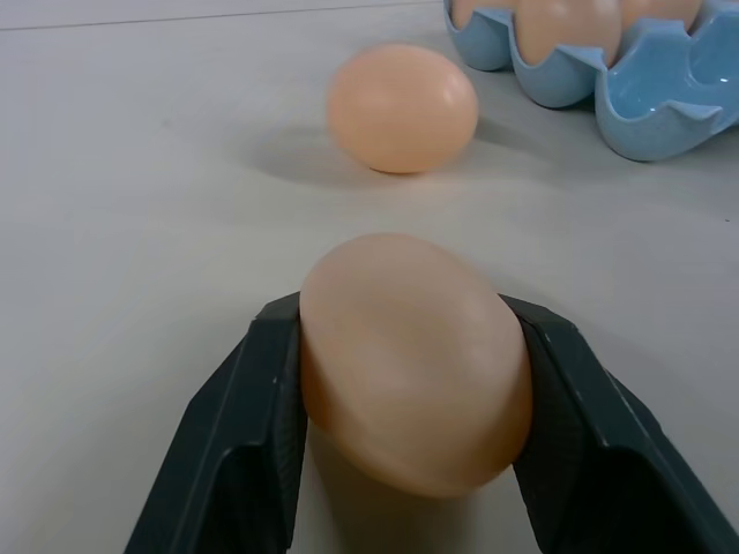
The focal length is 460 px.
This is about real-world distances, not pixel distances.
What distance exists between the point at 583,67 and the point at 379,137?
0.091 meters

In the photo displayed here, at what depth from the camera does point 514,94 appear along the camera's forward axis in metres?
0.211

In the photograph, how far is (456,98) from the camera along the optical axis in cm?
13.9

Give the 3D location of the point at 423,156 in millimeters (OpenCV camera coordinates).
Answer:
(17, -38, 143)

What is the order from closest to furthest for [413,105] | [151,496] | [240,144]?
[151,496]
[413,105]
[240,144]

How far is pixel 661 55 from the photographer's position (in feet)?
0.573

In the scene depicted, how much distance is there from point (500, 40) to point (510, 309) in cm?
16.7

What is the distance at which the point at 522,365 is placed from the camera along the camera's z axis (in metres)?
0.075

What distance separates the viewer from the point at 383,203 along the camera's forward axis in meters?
0.145

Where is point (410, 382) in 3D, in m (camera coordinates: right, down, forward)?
(0.007, 0.016, 0.069)

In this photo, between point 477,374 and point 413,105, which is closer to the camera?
point 477,374

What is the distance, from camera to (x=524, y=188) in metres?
0.156

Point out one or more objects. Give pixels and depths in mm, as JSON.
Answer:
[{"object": "tan loose egg", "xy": [417, 358], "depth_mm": 71}]

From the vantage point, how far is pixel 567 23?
0.172 m

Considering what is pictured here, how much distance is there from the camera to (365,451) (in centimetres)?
7.1

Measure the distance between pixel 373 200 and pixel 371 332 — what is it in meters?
0.080

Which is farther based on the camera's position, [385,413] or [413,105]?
[413,105]

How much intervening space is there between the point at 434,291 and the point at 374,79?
0.280 ft
